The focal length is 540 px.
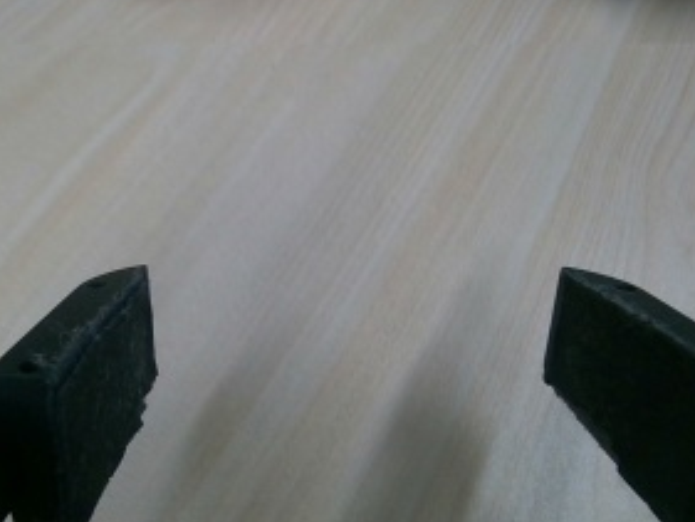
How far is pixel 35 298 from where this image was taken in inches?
5.08

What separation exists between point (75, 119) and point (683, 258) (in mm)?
174

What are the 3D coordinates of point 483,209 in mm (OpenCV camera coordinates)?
(37, -14, 150)

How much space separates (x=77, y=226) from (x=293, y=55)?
85mm

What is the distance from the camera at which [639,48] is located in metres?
0.182

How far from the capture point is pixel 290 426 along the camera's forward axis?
0.396 feet

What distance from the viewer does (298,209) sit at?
146 millimetres

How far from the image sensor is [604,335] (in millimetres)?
85

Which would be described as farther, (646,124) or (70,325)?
(646,124)

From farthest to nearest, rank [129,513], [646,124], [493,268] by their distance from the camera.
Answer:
[646,124] → [493,268] → [129,513]

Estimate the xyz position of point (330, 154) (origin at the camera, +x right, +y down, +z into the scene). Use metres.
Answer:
(-0.005, -0.030, 0.155)

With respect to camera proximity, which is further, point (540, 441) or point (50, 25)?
point (50, 25)

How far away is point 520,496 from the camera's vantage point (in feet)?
0.387

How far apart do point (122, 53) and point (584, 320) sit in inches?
6.13

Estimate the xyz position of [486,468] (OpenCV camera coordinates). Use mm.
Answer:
(30, 46, 120)

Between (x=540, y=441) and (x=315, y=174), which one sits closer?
(x=540, y=441)

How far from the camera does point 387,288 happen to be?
0.137m

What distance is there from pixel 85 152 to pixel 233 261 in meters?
0.057

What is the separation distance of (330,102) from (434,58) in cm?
3.8

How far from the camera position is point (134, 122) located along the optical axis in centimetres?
15.6

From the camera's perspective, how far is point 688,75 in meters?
0.177

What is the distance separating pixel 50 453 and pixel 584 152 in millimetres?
154

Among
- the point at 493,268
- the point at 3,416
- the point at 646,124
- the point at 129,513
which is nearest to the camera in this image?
the point at 3,416
